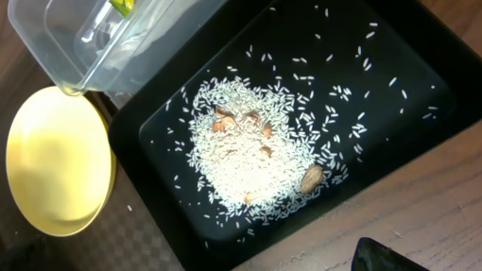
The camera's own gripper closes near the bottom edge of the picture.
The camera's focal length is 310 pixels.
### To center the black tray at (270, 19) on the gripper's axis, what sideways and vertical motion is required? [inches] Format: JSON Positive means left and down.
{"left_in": -2.6, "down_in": -2.6}

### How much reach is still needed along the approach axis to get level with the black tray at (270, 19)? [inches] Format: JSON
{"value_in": 9.4}

